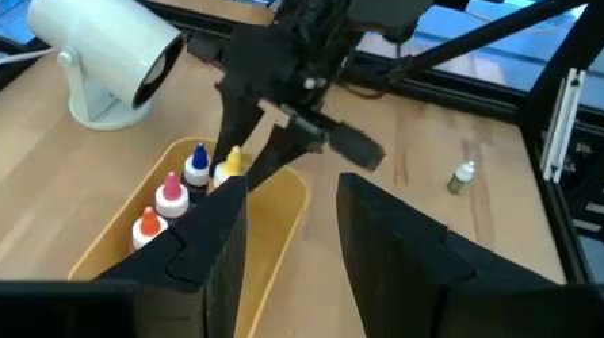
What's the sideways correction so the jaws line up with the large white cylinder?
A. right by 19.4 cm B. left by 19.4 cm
B
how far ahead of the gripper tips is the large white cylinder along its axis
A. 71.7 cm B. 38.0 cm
B
